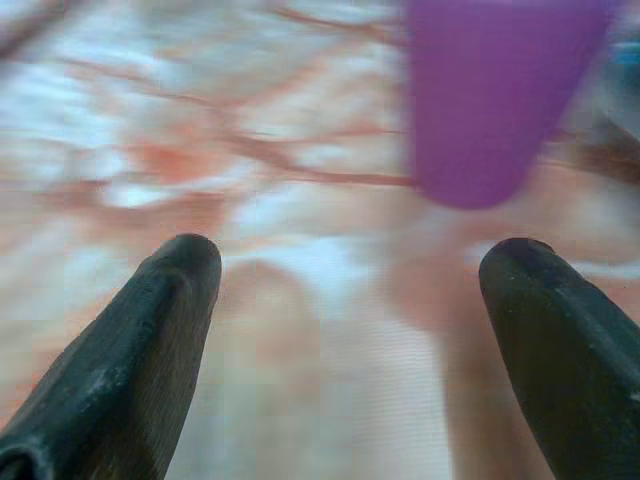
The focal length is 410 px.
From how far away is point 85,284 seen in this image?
153 mm

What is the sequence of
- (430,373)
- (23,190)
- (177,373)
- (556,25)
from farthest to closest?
1. (23,190)
2. (430,373)
3. (556,25)
4. (177,373)

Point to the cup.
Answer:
(495, 101)

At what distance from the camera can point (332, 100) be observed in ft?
0.77

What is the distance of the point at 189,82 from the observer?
0.27 m

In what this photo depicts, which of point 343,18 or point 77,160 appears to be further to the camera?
point 343,18

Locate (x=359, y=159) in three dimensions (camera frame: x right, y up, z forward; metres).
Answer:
(0.016, 0.038, 0.194)

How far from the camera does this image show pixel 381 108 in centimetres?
22.6

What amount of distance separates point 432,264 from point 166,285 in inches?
3.91

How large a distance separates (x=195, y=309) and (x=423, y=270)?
0.289 ft

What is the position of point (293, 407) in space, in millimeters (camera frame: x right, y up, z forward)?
(-9, -48, 115)

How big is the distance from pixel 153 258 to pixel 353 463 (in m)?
0.07

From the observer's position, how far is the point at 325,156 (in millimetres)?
197

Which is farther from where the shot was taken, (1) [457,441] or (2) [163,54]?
(2) [163,54]

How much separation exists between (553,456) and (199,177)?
6.73 inches

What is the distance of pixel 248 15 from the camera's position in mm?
350

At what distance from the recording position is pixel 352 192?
0.18m

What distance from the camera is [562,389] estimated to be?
69 mm
